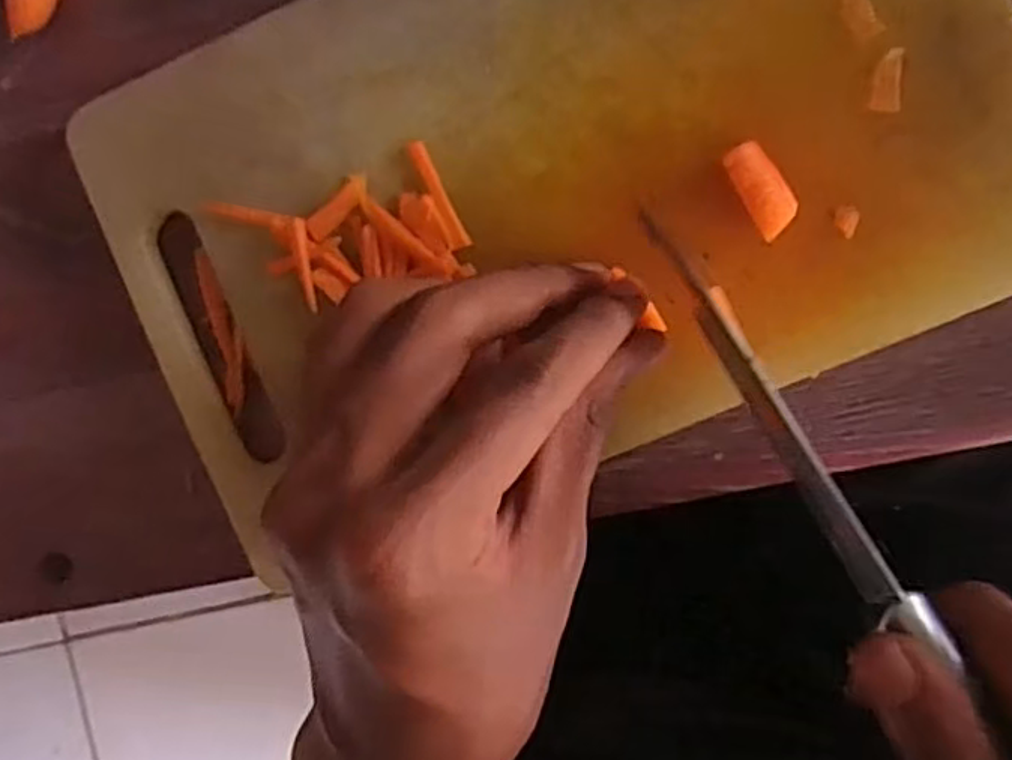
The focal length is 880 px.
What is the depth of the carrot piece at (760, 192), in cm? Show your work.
Edges: (736, 144), (785, 231)
True size ≈ 2.5 cm
Size in the image = sqrt((785 - 736)^2 + (231 - 144)^2) = 100 px
Distance = focal length * true size / size in the image = 880 * 2.5 / 100 = 22.0 cm
